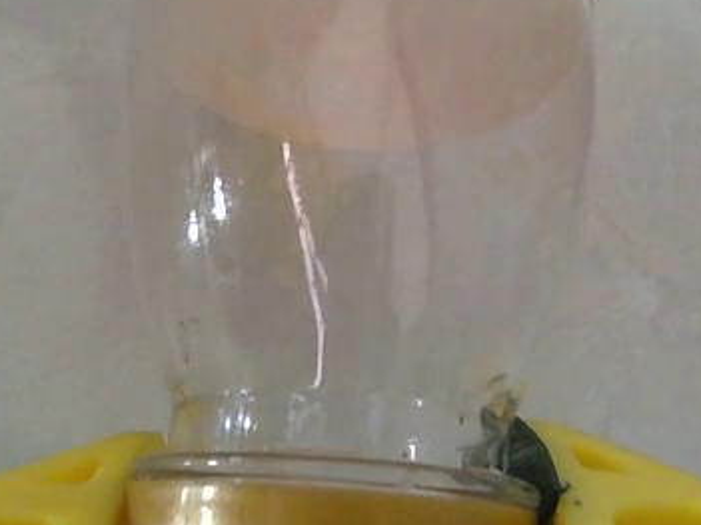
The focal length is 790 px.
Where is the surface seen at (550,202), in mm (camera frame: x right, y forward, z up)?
(22, 89, 7)

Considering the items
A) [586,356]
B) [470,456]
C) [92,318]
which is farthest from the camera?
[586,356]

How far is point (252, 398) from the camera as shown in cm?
7.5

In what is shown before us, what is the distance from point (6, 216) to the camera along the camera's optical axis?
155 millimetres

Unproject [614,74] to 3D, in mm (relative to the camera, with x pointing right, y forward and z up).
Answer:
(74, 220, 53)

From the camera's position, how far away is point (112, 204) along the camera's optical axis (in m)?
0.163

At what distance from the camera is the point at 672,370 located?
0.649 ft

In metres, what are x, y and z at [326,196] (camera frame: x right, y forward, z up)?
(-0.002, 0.076, 0.006)

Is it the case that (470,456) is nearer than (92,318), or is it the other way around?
(470,456)

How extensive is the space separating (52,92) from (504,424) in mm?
128

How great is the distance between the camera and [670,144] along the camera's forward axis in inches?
8.62

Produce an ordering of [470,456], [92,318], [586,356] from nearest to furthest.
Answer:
[470,456]
[92,318]
[586,356]

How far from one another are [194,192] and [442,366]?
0.031 m

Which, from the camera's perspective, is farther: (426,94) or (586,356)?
(586,356)

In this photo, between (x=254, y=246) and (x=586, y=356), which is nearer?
(x=254, y=246)

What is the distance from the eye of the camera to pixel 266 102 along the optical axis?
0.258 feet

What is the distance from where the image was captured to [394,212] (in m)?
0.076

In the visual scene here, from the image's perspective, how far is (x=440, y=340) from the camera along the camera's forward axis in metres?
0.077

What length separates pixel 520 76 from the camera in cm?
8.5

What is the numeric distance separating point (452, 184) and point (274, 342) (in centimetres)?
2.3

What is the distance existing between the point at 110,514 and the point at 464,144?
1.91 inches
